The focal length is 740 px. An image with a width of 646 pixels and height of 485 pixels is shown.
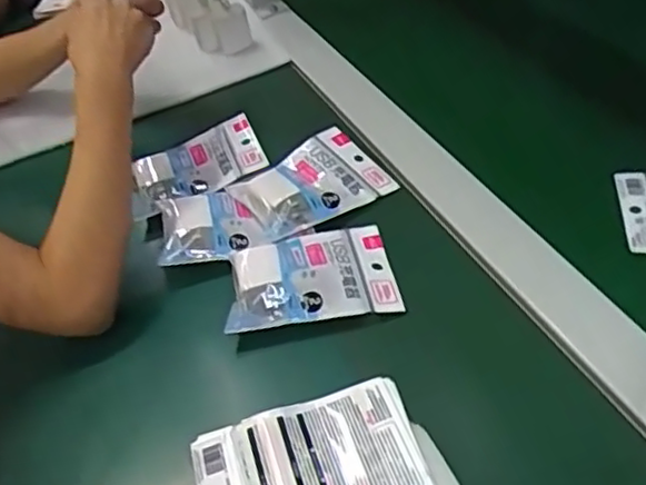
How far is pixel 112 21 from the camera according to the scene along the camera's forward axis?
2.208 feet

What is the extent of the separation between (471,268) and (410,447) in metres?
0.168

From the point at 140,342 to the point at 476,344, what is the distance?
0.290 metres

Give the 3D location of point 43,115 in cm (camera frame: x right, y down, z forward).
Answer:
(-30.6, -14.0, 79.6)

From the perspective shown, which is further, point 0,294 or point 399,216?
point 399,216

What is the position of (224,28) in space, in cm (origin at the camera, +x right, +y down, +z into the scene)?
(-11.9, -25.8, 88.6)

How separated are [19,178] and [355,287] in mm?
444

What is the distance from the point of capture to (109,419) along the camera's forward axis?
0.662m

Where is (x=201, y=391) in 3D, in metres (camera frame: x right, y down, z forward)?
(-0.109, 0.134, 0.662)

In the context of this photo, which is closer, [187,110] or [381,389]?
[381,389]

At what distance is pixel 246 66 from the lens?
88.8 centimetres

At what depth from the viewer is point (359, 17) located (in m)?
1.213

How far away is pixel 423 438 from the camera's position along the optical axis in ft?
1.578

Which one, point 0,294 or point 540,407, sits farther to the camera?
point 540,407

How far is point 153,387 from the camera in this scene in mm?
658

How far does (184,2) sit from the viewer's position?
0.875 m

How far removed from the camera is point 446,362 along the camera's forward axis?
648 millimetres

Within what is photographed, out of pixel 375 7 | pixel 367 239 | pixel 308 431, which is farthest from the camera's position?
pixel 375 7

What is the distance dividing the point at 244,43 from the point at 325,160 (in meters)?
0.293

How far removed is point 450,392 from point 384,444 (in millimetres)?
206

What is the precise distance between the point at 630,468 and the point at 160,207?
483 millimetres

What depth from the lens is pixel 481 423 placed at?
26.89 inches

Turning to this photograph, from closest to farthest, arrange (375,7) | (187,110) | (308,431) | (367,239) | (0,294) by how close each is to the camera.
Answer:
(308,431), (0,294), (367,239), (187,110), (375,7)
